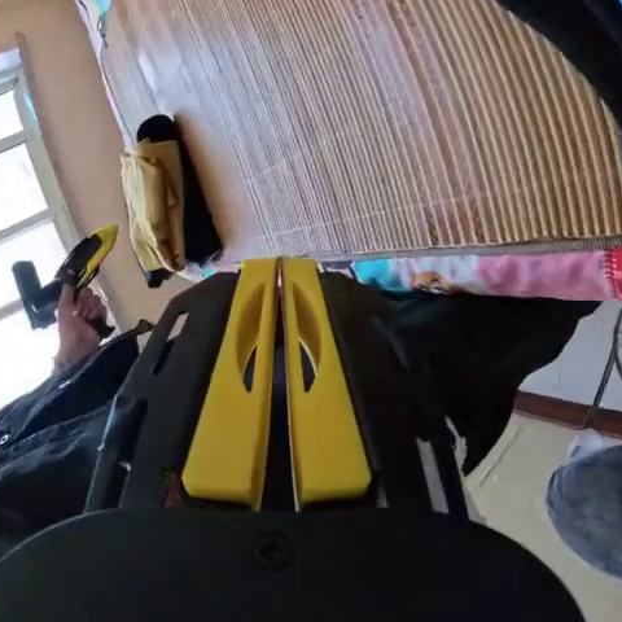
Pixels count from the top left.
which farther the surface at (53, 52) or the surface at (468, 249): The surface at (53, 52).
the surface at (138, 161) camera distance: 71.8cm.
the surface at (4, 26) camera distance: 99.1cm.
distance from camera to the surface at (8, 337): 147.5cm.
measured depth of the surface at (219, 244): 84.9cm.
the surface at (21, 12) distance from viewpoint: 101.1cm.
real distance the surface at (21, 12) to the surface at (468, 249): 224.9cm.
